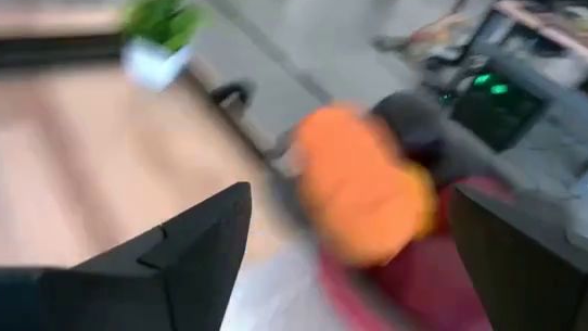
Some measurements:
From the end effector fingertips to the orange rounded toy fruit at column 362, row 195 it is 0.098 meters.
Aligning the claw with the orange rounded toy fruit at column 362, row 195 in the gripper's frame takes 0.014 meters to the right and 0.047 meters down.
